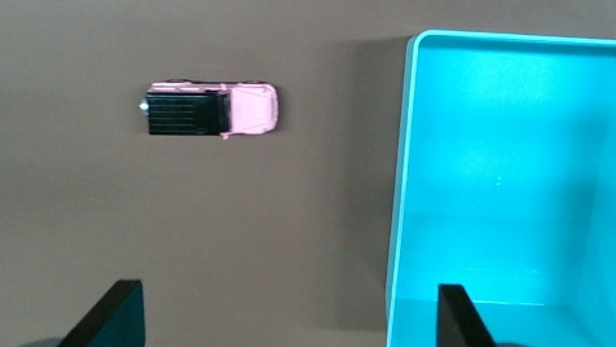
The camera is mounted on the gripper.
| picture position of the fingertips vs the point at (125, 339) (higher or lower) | Higher. |
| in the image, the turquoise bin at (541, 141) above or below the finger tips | Above. |
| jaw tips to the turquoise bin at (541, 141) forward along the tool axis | 34 cm. |
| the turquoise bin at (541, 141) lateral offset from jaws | Right: 23 cm. |
